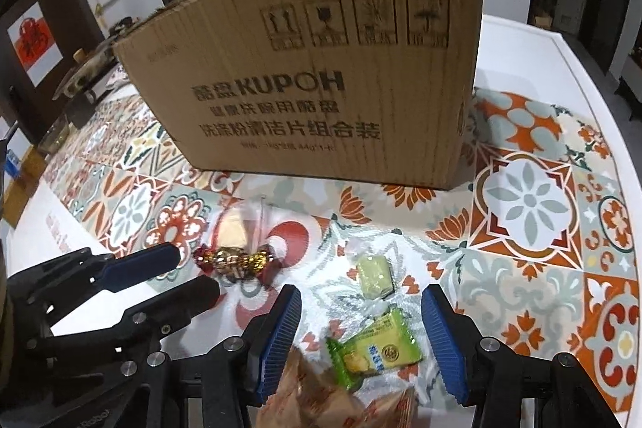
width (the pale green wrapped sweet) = 2.0 cm.
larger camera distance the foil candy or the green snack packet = The foil candy.
